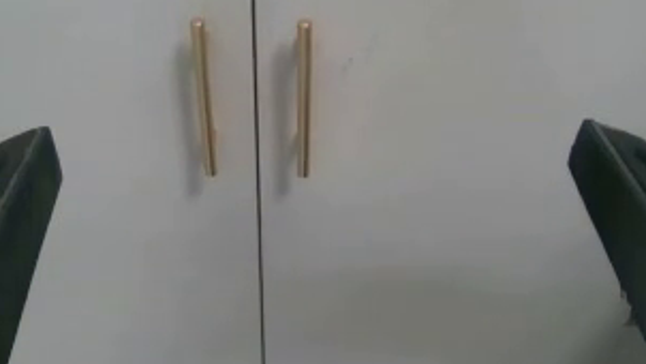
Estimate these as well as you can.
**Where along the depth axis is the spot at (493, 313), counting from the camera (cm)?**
77.3

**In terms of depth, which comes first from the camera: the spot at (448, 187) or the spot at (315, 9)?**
spot at (315, 9)

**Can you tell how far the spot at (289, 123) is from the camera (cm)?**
59.9

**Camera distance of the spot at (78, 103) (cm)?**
57.5

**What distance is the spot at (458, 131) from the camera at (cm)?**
61.4

